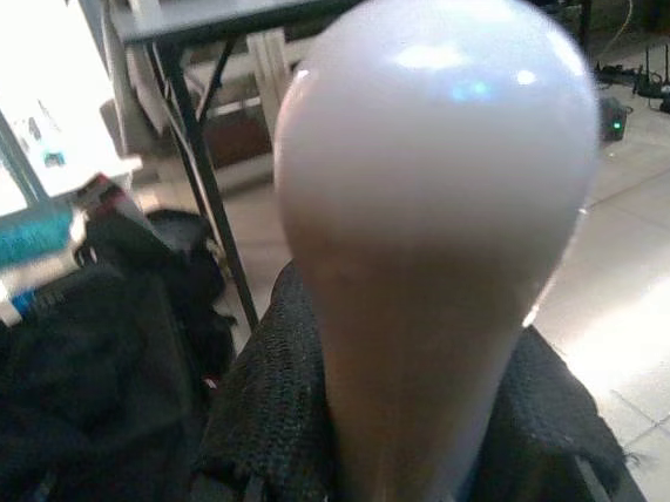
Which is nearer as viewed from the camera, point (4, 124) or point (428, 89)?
point (428, 89)

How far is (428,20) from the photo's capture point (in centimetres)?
5.2

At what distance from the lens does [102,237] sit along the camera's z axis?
3.213 feet

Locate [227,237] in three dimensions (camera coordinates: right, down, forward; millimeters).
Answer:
(-183, -24, 819)

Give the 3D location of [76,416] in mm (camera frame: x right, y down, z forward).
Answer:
(-338, 218, 636)

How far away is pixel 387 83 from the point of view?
0.164 feet

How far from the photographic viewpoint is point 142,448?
64.2 cm

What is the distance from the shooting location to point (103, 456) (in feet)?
2.025

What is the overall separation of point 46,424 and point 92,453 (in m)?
0.069

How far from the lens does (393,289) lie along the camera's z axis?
56mm

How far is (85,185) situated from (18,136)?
89.0 centimetres

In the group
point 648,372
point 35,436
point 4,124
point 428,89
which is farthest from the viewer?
point 4,124

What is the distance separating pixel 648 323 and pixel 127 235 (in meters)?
1.023

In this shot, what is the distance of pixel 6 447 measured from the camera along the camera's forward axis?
577 mm

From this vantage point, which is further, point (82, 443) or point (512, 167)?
point (82, 443)

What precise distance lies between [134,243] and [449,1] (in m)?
1.003

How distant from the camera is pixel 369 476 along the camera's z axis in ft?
0.202

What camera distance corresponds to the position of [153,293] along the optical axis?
2.911ft

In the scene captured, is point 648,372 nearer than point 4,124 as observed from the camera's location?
Yes

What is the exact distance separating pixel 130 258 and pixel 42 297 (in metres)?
0.166

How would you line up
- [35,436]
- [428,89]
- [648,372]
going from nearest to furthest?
[428,89]
[35,436]
[648,372]

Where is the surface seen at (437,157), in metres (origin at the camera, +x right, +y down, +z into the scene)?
(0.011, -0.010, 0.049)

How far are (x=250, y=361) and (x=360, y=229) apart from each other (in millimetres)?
25
